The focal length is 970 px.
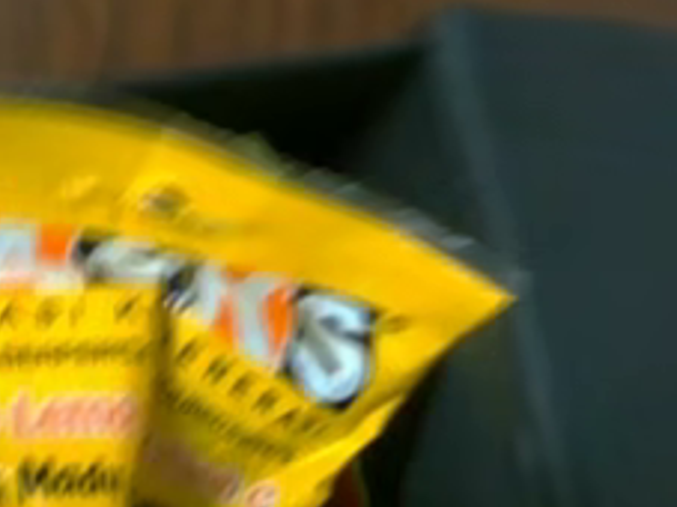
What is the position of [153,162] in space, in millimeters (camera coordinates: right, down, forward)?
(-28, -14, 143)

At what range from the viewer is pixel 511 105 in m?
0.161

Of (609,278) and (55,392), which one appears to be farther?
(609,278)

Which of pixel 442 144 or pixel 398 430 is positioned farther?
pixel 398 430

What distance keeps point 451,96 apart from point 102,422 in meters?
0.074

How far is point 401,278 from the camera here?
0.157 m

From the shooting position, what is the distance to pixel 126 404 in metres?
0.149

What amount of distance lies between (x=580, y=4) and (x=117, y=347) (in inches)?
6.69

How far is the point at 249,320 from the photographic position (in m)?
0.158

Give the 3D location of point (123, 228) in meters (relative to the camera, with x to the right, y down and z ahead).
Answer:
(-0.033, -0.004, 0.149)

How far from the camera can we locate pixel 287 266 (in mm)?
157

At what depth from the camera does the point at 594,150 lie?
0.577 ft

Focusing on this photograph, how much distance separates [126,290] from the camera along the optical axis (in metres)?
0.149

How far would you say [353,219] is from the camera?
0.151m

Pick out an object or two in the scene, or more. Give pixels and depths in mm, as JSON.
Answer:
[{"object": "upright yellow packet", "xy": [67, 383], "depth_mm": 146}]

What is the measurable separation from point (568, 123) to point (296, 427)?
70 millimetres

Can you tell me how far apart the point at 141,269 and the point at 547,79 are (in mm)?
77
